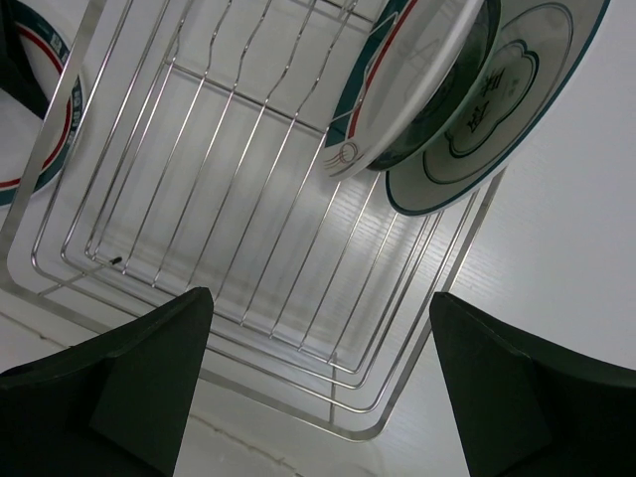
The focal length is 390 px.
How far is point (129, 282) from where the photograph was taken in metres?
0.385

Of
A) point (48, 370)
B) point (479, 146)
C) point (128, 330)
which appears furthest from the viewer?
point (479, 146)

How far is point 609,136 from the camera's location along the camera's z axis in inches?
14.86

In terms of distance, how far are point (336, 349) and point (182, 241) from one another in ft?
0.608

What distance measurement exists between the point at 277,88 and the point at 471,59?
0.190 meters

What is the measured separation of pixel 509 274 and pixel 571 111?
0.556 ft

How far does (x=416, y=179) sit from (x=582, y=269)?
21.6 cm

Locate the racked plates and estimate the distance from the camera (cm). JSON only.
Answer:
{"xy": [407, 99], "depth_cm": 19.6}

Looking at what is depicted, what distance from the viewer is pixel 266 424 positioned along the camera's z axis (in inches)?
15.54

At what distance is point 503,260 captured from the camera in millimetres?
384

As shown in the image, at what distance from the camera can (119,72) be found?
373mm

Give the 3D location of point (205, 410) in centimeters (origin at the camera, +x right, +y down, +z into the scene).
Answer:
(-12.1, 16.9, 39.3)

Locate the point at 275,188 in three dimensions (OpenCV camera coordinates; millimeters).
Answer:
(-48, -53, 380)

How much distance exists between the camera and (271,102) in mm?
374

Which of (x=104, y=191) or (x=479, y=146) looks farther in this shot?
(x=104, y=191)

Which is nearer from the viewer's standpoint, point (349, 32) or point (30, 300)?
point (30, 300)

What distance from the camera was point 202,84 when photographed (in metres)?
0.373

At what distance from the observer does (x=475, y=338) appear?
105 mm
